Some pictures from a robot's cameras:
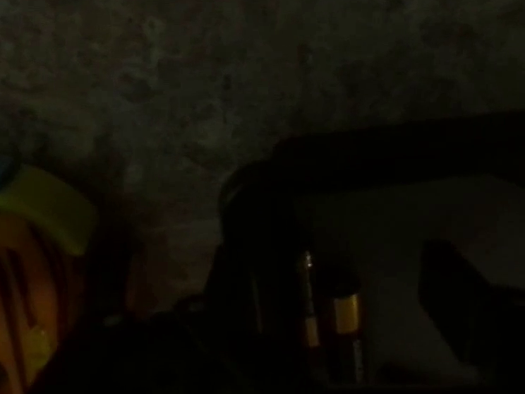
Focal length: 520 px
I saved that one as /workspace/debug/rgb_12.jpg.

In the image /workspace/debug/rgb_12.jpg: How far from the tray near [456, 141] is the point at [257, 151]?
2.2 inches
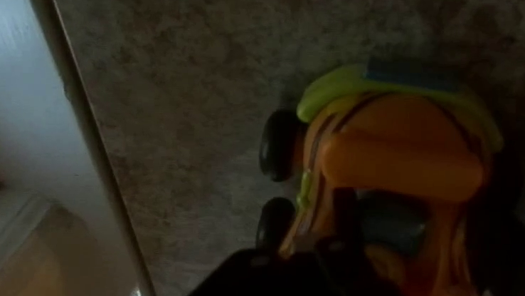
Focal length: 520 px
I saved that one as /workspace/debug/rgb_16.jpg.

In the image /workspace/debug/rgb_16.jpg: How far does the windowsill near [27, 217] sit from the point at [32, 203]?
0.4 inches
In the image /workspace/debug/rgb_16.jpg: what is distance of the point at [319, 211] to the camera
6.3 inches
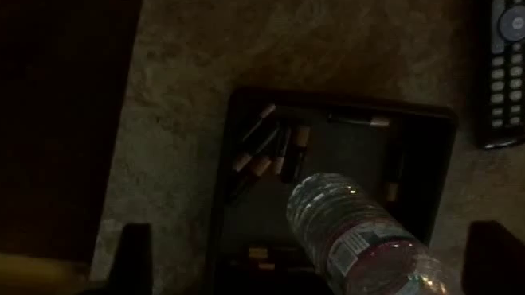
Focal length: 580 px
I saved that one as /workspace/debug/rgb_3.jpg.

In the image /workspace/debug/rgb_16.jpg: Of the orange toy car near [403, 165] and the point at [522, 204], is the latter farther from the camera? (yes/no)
yes
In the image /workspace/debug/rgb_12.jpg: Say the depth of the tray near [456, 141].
5.4 inches
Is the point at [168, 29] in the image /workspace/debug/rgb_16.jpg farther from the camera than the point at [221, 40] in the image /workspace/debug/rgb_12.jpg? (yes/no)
yes
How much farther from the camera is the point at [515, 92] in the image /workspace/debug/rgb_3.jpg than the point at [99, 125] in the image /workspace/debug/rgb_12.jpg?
12.4 inches
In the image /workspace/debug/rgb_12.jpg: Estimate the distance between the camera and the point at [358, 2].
5.4 inches
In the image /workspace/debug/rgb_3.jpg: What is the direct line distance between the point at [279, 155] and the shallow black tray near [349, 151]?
2.4 inches
